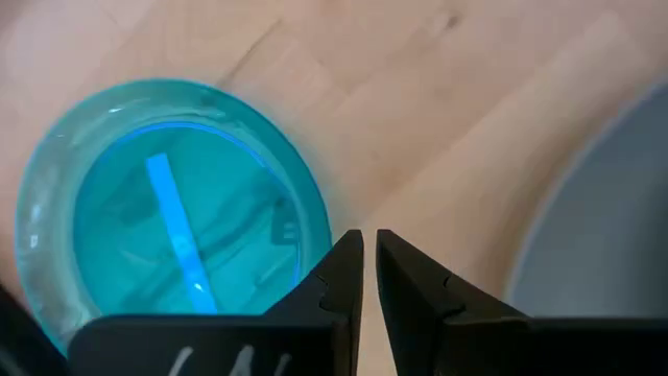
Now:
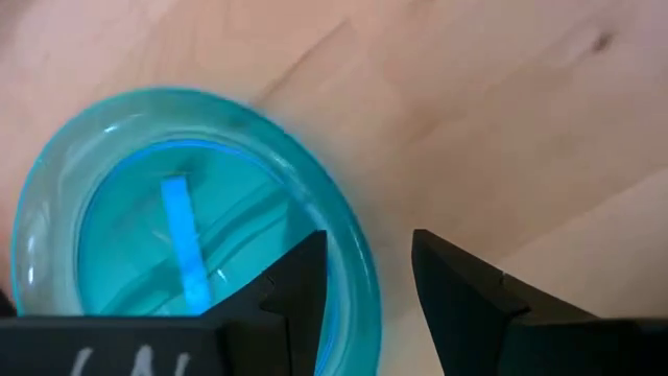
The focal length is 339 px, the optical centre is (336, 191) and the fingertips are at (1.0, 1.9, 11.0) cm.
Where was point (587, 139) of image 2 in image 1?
[455, 87]
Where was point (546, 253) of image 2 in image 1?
[440, 170]
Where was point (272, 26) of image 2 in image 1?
[225, 27]
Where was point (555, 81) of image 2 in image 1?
[429, 50]
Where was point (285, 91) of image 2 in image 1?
[240, 75]
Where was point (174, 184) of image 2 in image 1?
[157, 161]
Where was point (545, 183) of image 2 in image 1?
[432, 120]
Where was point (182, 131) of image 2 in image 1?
[162, 113]
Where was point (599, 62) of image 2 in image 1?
[454, 34]
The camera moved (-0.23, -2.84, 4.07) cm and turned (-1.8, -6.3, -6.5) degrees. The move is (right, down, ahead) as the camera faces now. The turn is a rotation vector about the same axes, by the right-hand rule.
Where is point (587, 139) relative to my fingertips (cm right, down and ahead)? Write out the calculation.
Match in image 1: (455, 87)
Lens distortion: small
Corrected for the turn = (455, 87) rotated by (1.8, 6.3, 6.5) degrees = (513, 87)
Disparity in x = 513 - 587 = -74 px
Pixels from centre = 513 - 336 = 177 px
Depth = (focal length * move right - pixels from centre * move ahead) / disparity = (339 * (-0.23) - 177 * 4.07) / (-74) = (-77.97 - 720.39) / (-74) = -798.36 / (-74) = 10.8 cm
Right of the camera = (x - centre x) * depth / focal length = (587 - 336) * 10.8 / 339 = 8.0 cm
Down from the camera = (y - centre y) * depth / focal length = (139 - 191) * 10.8 / 339 = -1.7 cm
From the fingertips = (right, down, depth) - fingertips = (8.0, -1.7, 10.8) - (1.0, 1.9, 11.0) = (7.0, -3.6, -0.2) cm
Would closing now pinch that exact spot? no
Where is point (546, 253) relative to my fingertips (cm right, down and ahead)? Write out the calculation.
Match in image 1: (440, 170)
Lens distortion: small
Corrected for the turn = (440, 170) rotated by (1.8, 6.3, 6.5) degrees = (485, 173)
Disparity in y = 173 - 253 = -80 px
Pixels from centre = 173 - 191 = -18 px
Depth = (focal length * move down - pixels from centre * move ahead) / disparity = (339 * (-2.84) - (-18) * 4.07) / (-80) = (-962.76 - (-73.26)) / (-80) = -889.5 / (-80) = 11.1 cm
Right of the camera = (x - centre x) * depth / focal length = (546 - 336) * 11.1 / 339 = 6.9 cm
Down from the camera = (y - centre y) * depth / focal length = (253 - 191) * 11.1 / 339 = 2.0 cm
From the fingertips = (right, down, depth) - fingertips = (6.9, 2.0, 11.1) - (1.0, 1.9, 11.0) = (5.9, 0.1, 0.1) cm
Would closing now pinch that exact spot? no
